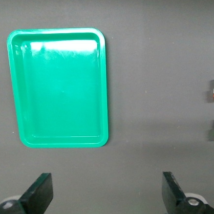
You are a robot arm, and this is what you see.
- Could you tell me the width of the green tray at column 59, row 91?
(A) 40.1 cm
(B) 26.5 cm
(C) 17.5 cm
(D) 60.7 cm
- (B) 26.5 cm
